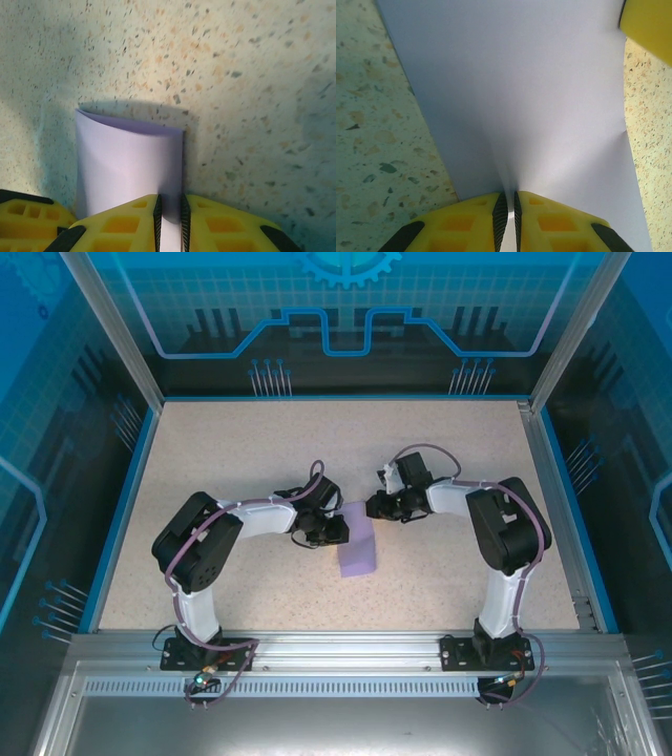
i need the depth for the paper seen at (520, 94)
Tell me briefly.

The camera is 0.081 metres from the paper seen at (520, 94).

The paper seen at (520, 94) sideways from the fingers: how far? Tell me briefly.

About 0.005 metres right, I think.

